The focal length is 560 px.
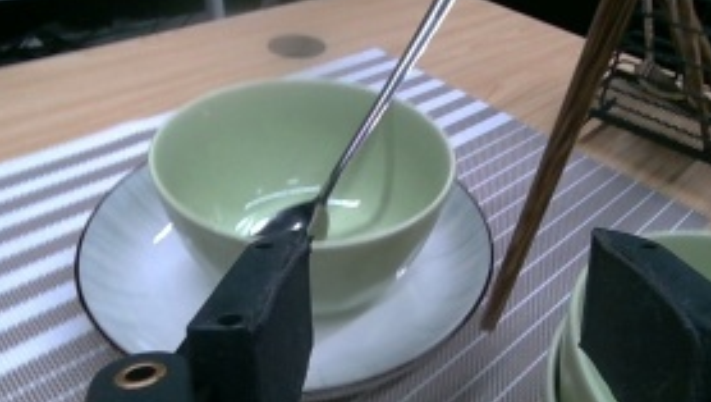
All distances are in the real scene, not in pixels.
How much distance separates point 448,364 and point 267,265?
0.671ft

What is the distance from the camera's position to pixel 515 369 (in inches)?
10.55

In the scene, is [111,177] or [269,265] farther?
[111,177]

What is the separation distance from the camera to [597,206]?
381mm

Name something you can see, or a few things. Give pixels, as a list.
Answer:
- bowl [300, 183]
- spoon [390, 88]

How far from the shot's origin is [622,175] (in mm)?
414

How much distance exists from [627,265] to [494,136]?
1.242 feet

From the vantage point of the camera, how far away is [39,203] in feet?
0.981

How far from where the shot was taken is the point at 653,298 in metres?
0.078

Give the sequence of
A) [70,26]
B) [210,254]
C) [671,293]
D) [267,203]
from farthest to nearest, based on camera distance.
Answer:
1. [70,26]
2. [267,203]
3. [210,254]
4. [671,293]

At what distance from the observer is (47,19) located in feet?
6.442

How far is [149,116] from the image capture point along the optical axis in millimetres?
416

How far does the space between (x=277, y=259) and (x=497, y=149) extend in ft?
1.219

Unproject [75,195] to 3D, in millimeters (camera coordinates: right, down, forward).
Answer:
(-152, -2, 315)

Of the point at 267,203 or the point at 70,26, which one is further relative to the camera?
the point at 70,26

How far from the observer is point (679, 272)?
8.2cm

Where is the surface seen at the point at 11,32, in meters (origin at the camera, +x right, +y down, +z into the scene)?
(-1.108, -0.541, 1.912)

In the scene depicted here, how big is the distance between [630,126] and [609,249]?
16.47 inches
